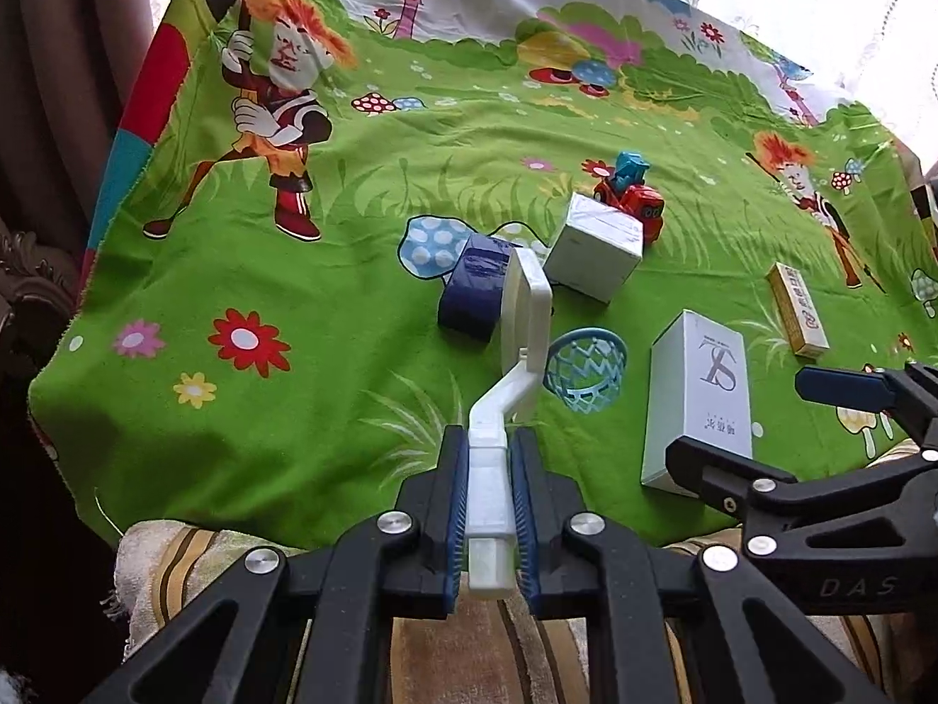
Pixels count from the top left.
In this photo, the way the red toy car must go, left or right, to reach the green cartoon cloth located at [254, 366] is left.
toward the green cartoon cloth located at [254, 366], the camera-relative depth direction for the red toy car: closer
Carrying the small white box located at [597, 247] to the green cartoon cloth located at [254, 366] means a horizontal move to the left in the frame.
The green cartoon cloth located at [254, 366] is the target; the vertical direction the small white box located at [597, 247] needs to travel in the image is down.
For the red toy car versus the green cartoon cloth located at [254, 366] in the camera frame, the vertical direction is up.
